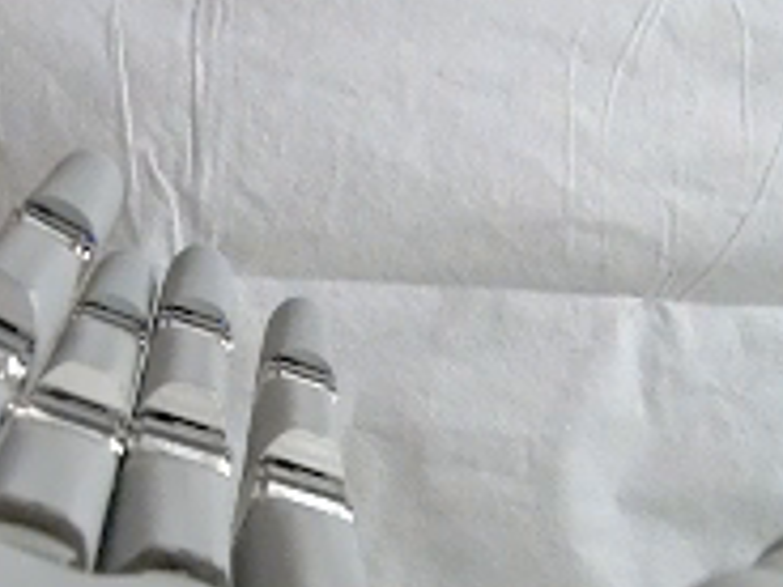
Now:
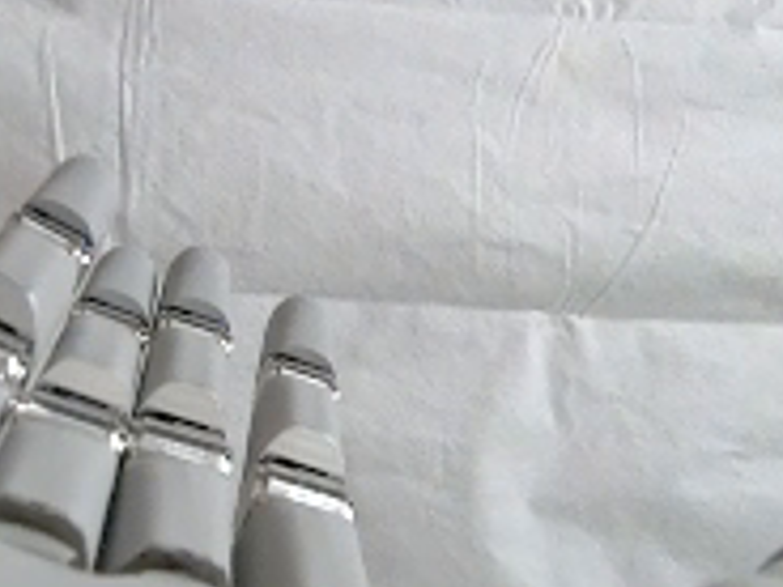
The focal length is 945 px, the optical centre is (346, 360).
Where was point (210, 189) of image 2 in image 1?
[286, 169]
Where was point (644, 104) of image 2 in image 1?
[753, 72]
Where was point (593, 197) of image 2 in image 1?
[694, 175]
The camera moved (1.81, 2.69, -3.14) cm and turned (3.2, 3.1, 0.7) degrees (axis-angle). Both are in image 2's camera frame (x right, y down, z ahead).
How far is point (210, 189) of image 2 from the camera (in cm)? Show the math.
In image 1: (286, 169)
Lens distortion: small, but non-square pixels can throw off triangulation
Estimated depth ≈ 58.8 cm
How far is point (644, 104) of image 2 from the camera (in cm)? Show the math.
In image 1: (753, 72)
Lens distortion: small, but non-square pixels can throw off triangulation
Estimated depth ≈ 66.7 cm
